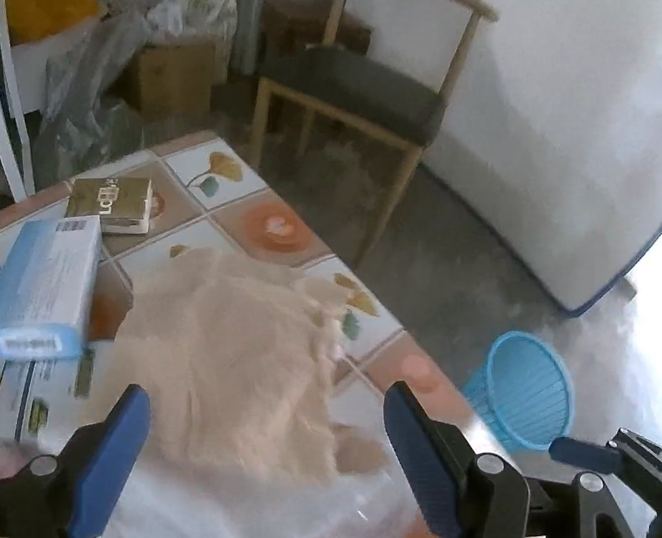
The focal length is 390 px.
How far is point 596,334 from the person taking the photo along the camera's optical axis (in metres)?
1.18

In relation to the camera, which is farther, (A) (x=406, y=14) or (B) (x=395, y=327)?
(A) (x=406, y=14)

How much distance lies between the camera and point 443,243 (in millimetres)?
1194

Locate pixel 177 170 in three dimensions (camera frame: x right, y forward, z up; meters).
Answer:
(-0.159, 0.377, 0.106)

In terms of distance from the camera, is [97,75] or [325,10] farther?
[325,10]

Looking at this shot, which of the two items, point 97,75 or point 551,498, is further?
point 97,75

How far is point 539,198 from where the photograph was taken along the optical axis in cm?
112.7

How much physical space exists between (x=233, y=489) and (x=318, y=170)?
46.40 inches

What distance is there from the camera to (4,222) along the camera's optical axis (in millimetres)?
275

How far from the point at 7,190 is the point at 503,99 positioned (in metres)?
1.61

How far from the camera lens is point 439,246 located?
117.5 centimetres

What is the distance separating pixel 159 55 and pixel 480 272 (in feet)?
4.11

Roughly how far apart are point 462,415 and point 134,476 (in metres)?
0.25

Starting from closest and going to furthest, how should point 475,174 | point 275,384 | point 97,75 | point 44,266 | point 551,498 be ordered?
point 551,498, point 275,384, point 44,266, point 97,75, point 475,174

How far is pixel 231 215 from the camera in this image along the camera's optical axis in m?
0.36

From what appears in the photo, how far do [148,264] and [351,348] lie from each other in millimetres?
181

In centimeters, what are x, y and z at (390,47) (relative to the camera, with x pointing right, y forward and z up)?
(26.3, 132.5, 86.2)

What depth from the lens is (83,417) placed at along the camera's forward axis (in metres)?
0.17

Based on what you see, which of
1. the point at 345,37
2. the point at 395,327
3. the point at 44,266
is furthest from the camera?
the point at 345,37

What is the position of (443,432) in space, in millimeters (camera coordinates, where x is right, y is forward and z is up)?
(29, 87, -40)

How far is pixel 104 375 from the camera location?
7.29 inches

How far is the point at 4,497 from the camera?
4.7cm

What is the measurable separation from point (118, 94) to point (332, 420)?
139.3cm
